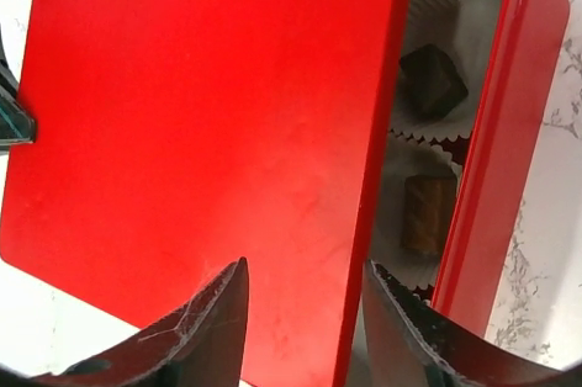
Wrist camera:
(1) Sweeping a vertical line from the image's left edge toward its right, would it reach the lid at [211, 56] before the dark chocolate at [433, 84]?
Solution: yes
(2) Should the camera swing right or left to bring the dark chocolate at [433, 84] toward the centre of the view?
Solution: right
